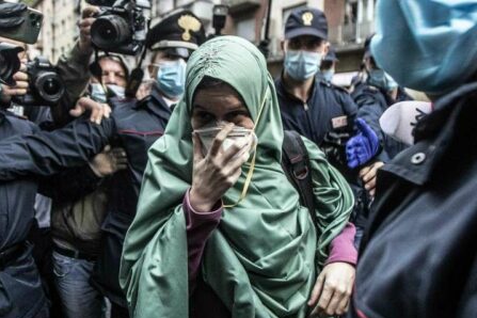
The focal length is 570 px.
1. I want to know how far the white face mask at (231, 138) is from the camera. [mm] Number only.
1171
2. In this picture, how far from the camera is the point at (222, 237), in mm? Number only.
1175
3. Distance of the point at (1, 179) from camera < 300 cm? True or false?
true
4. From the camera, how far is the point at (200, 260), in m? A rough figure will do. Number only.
1.17
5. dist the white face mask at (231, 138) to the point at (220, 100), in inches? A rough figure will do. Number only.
4
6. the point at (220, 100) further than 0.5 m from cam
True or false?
true
